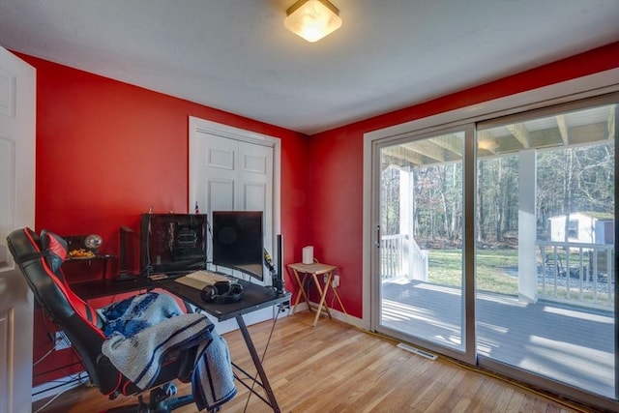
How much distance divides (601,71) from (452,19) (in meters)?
1.12

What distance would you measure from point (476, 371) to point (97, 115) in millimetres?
3612

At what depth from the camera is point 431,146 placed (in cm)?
270

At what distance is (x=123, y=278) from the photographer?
6.70ft

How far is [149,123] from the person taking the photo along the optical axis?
243 cm

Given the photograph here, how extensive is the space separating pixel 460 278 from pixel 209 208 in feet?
8.08

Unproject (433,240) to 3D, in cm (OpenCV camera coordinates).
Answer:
(119, 32, 267)

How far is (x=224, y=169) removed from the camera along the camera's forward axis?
298 cm

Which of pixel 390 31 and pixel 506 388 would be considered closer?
pixel 390 31

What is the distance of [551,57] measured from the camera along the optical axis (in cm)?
189

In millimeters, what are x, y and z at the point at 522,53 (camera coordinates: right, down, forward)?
(1408, -1009, 1845)

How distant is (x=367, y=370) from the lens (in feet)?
7.43

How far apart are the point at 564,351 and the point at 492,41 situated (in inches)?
89.5

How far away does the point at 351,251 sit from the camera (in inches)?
128

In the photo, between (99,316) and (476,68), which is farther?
(476,68)

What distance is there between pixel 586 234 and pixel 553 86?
41.2 inches

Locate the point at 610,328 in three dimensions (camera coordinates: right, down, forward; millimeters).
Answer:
(2003, 810, 1858)

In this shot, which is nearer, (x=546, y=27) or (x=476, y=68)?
(x=546, y=27)

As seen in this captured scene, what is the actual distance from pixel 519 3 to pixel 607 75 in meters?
0.89

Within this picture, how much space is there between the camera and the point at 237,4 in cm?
142

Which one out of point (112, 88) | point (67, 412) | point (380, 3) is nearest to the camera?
point (380, 3)

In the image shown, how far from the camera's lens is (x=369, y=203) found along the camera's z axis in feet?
10.0

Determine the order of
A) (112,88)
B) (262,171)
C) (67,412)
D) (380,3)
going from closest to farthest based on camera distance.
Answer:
(380,3), (67,412), (112,88), (262,171)
